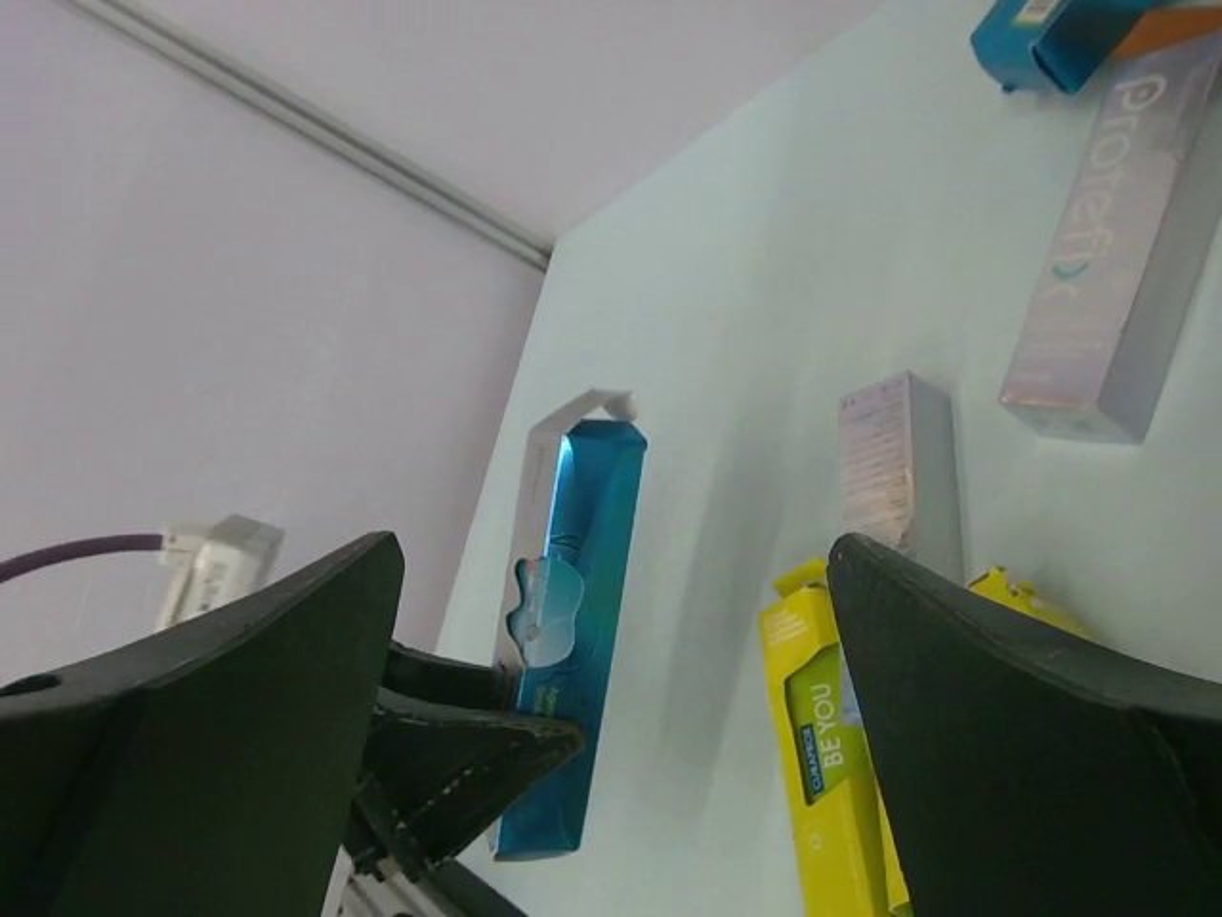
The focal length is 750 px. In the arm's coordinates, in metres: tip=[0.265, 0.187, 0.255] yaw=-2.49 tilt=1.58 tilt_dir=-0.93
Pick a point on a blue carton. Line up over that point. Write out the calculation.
Blue carton: pixel (579, 488)
Spot straight below the gripper: (1163, 767)
Error right in the picture ~ -0.109 m
Error up in the picture ~ 0.111 m
Picture right, in the arm's axes = (cos(yaw), sin(yaw)) = (cos(-2.49), sin(-2.49)) = (-0.795, -0.606)
Picture up, in the arm's axes = (-sin(yaw), cos(yaw)) = (0.606, -0.795)
Move = error right * picture right + error up * picture up = -0.109 * (-0.795, -0.606) + 0.111 * (0.606, -0.795) = (0.154, -0.022) m
Target = tip + move = (0.265, 0.187) + (0.154, -0.022) = (0.419, 0.165) m
Length of the move = sqrt(0.154**2 + (-0.022)**2) = 0.156 m
Already lined up (within 0.02 m)? 0.156 >= 0.02, so no
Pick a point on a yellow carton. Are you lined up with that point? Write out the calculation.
Yellow carton: pixel (825, 759)
Spot straight below the gripper: (1163, 767)
Error right in the picture ~ -0.123 m
Error up in the picture ~ 0.031 m
Picture right, in the arm's axes = (cos(yaw), sin(yaw)) = (cos(-2.49), sin(-2.49)) = (-0.795, -0.606)
Picture up, in the arm's axes = (-sin(yaw), cos(yaw)) = (0.606, -0.795)
Move = error right * picture right + error up * picture up = -0.123 * (-0.795, -0.606) + 0.031 * (0.606, -0.795) = (0.117, 0.050) m
Target = tip + move = (0.265, 0.187) + (0.117, 0.050) = (0.382, 0.237) m
Length of the move = sqrt(0.117**2 + 0.050**2) = 0.127 m
Lined up (within 0.02 m)? 0.127 >= 0.02, so no
